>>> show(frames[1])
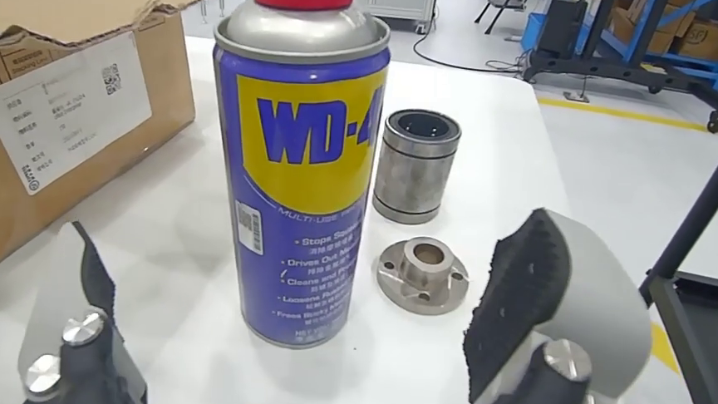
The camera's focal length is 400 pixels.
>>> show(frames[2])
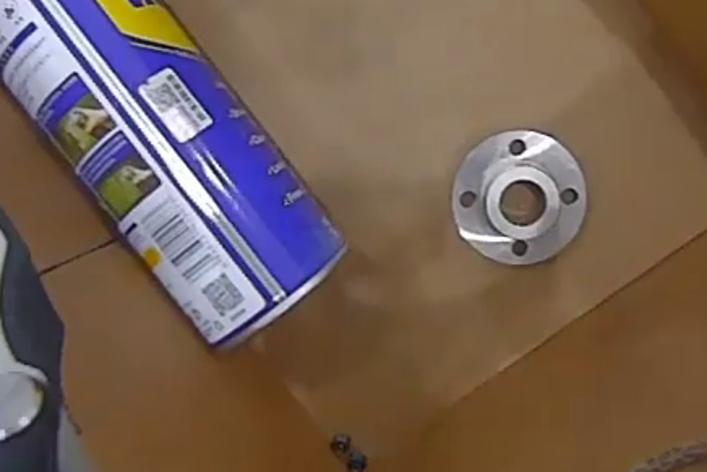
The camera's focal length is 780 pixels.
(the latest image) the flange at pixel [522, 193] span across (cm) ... 6
